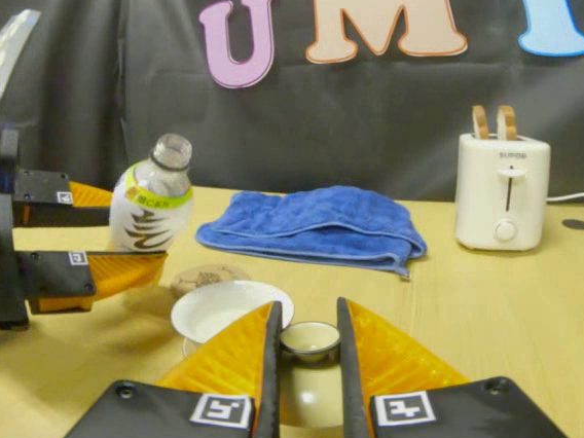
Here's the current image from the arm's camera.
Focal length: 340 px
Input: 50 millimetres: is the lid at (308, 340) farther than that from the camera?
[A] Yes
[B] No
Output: A
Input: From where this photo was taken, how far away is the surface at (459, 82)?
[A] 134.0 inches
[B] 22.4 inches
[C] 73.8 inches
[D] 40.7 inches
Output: B
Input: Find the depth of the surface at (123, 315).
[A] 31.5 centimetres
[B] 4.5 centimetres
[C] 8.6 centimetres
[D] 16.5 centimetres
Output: A
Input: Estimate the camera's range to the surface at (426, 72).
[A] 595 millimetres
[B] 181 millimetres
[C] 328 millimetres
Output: A
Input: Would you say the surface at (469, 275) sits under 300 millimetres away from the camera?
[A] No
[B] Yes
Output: A
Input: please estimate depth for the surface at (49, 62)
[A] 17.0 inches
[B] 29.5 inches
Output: B
